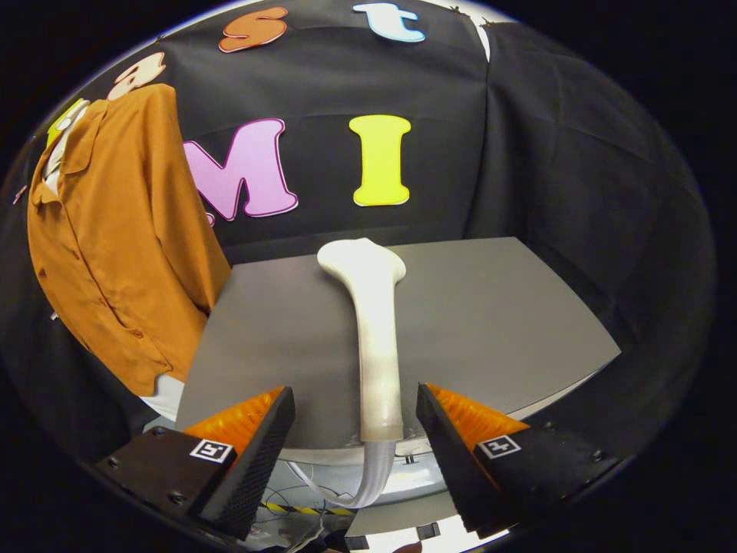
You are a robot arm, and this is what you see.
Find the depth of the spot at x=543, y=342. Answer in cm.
It's 23.4 centimeters away.
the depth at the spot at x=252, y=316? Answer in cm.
Depth: 29.8 centimeters.
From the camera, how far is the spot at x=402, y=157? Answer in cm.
It's roughly 65.7 centimeters from the lens.
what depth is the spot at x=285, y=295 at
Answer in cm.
About 33.0 centimeters.
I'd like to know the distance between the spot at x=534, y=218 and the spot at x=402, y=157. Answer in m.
About 0.440 meters.
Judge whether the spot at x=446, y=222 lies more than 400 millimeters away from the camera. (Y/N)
Y.
